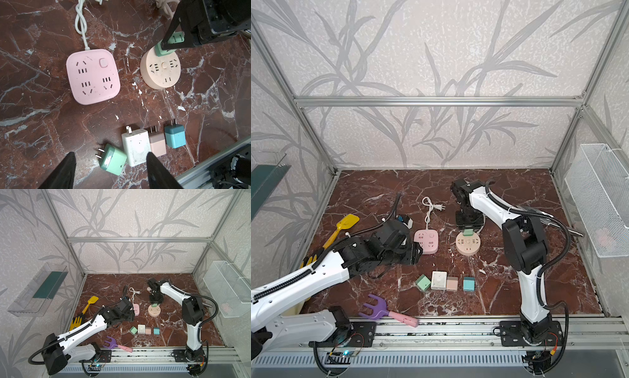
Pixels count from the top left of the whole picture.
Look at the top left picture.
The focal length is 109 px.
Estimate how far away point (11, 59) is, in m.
0.206
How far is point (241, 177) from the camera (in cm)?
30.2
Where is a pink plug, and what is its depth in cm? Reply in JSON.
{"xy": [157, 144], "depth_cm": 24.4}
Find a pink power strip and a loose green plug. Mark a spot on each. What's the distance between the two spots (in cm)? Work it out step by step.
Pink power strip: pixel (92, 77), depth: about 21.4 cm
Loose green plug: pixel (113, 160), depth: about 21.4 cm
Difference in the image plane: about 15.7 cm
Depth difference = 21.4 - 21.4 = 0.0 cm
Distance = sqrt(difference in the image plane^2 + depth difference^2) = sqrt(15.7^2 + 0.0^2) = 15.7 cm
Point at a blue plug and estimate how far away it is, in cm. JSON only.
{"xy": [175, 136], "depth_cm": 25.9}
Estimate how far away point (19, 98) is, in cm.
20.4
